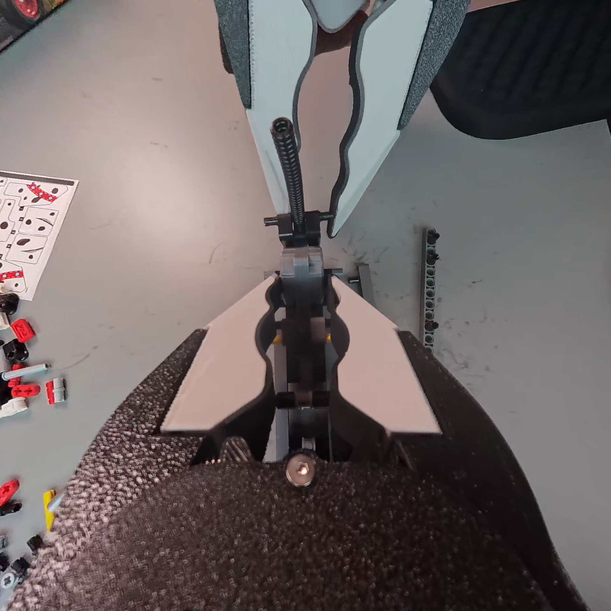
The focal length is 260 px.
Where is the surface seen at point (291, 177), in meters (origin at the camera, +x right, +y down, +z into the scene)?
(-0.006, -0.056, 0.112)

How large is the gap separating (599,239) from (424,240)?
0.431ft

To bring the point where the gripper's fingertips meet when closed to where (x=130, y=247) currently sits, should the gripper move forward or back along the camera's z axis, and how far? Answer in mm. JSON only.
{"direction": "forward", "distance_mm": 50}

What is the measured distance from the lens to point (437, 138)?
0.22m

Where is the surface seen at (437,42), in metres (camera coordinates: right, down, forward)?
(0.053, -0.106, 0.103)

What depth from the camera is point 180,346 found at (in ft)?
0.29

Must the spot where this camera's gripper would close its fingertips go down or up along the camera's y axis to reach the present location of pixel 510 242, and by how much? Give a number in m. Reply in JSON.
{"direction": "up", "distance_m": 0.033}

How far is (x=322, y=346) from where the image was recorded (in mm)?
136

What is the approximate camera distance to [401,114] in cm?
11.9

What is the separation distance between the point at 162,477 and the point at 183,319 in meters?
0.15

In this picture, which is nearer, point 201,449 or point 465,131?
point 201,449

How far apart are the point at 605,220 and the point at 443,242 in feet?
0.41

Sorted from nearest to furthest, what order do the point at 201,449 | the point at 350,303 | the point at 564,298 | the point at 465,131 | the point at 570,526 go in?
the point at 201,449
the point at 350,303
the point at 570,526
the point at 564,298
the point at 465,131

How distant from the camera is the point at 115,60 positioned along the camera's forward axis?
0.25m

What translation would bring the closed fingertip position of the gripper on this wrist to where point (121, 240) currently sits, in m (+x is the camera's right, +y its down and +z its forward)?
(-0.146, -0.037, 0.051)

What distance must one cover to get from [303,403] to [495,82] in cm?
28.6

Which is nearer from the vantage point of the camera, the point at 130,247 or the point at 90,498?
the point at 90,498

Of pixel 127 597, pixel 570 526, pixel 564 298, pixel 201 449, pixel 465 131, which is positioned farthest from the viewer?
pixel 465 131

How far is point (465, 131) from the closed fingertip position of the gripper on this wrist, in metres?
0.20

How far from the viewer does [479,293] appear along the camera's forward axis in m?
0.19

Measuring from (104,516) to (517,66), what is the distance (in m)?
0.35

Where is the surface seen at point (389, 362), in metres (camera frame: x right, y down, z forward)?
(0.027, 0.018, 0.082)

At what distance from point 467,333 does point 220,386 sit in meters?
0.17

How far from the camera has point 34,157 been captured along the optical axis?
0.23 meters

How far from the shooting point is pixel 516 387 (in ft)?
0.56

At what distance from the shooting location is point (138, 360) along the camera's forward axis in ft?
0.59

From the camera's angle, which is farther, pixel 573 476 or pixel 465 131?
pixel 465 131
